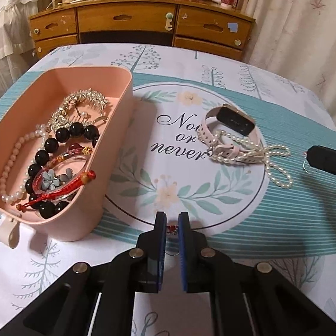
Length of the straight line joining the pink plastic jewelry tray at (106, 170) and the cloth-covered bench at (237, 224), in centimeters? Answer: 12 centimeters
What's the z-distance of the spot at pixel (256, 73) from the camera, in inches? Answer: 12 inches
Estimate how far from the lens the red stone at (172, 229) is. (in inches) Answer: 5 inches
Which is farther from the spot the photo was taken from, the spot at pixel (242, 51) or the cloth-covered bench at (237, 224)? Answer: The spot at pixel (242, 51)
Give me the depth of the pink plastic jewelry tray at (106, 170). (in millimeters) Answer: 142 millimeters
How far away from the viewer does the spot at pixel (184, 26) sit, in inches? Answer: 26 inches
